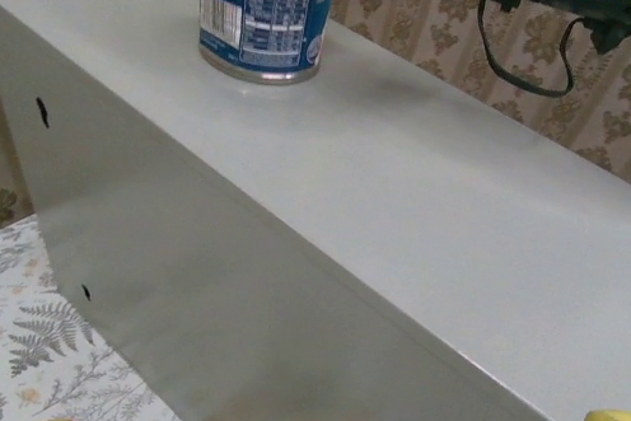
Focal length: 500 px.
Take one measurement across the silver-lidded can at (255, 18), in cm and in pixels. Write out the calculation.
Actual size: about 7.8 cm
Edge pixels: (200, 18), (327, 18)
Size in the image = 327 - 200 = 127 px
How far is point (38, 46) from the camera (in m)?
0.31
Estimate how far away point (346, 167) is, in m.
0.28
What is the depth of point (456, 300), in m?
0.22
